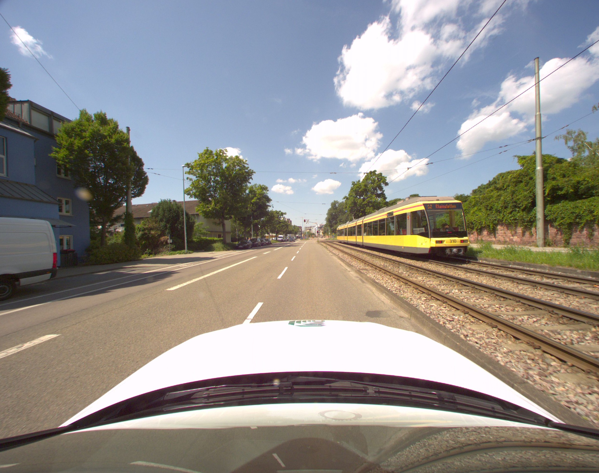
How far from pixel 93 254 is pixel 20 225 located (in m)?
13.4

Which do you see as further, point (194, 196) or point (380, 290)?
point (194, 196)

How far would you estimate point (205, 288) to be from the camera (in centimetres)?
668

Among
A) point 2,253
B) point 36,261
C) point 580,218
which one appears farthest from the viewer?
point 580,218

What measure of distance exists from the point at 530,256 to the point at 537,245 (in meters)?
7.57

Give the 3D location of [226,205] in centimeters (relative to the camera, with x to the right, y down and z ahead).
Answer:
(-1156, -437, 3346)

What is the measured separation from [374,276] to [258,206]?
41.3 meters

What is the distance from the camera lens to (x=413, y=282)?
21.1 feet

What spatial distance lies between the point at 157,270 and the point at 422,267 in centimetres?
1449

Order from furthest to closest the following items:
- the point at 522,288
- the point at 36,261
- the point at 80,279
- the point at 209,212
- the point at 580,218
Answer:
1. the point at 209,212
2. the point at 580,218
3. the point at 80,279
4. the point at 36,261
5. the point at 522,288

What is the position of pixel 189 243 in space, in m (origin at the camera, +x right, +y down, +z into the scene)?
(-16.10, 1.10, 31.59)

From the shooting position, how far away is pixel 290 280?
25.3 feet

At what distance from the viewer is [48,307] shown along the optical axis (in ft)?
18.3

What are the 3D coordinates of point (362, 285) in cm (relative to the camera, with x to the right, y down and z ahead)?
(175, 148, 669)

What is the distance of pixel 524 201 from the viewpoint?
1495 centimetres

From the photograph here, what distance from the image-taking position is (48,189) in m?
15.5

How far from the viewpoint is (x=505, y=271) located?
8.41 metres

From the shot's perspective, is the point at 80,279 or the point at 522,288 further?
the point at 80,279

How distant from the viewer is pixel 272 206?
47438mm

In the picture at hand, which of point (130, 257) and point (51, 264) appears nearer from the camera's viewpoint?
point (51, 264)

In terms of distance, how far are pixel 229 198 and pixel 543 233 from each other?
30748 millimetres

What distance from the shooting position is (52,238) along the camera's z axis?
8.49m

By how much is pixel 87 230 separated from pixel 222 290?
1929 centimetres
